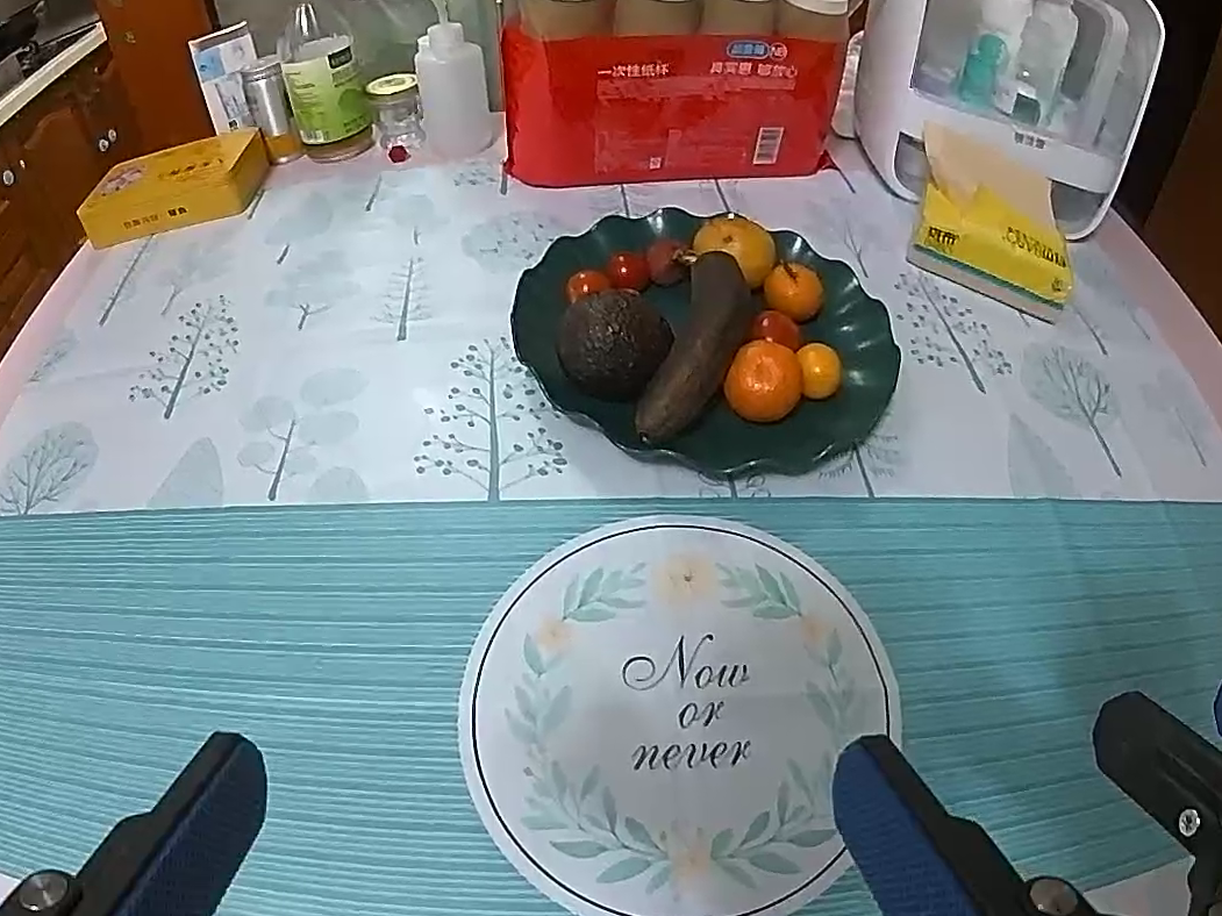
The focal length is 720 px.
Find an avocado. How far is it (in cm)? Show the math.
Pixel: (613, 341)
Edges: (567, 309), (652, 374)
Apparent span = √((652 − 567)² + (374 − 309)²) = 107 px
Real span ≈ 5.7 cm
Distance from the camera = focal length × real span ÷ apparent span = 720 × 5.7 ÷ 107 = 38.4 cm
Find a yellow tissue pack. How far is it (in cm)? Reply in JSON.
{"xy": [987, 230], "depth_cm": 42.2}
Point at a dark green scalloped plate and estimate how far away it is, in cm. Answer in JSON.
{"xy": [722, 445], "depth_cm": 37.7}
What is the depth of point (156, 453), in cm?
40.9
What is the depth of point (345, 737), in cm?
30.7
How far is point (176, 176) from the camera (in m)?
0.541
